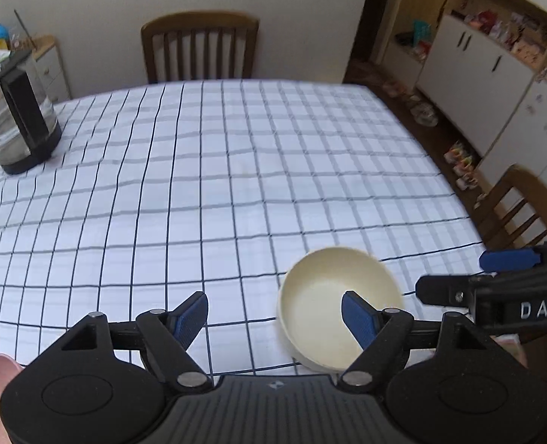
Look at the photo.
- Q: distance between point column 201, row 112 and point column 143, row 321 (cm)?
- Somewhere around 42.2 cm.
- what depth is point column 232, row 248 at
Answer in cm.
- Somewhere near 29.9 cm.
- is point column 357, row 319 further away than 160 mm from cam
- No
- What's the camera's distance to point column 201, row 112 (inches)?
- Roughly 17.3 in.
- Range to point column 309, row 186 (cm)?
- Around 36.8 cm.
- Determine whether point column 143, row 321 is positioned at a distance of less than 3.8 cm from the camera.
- No
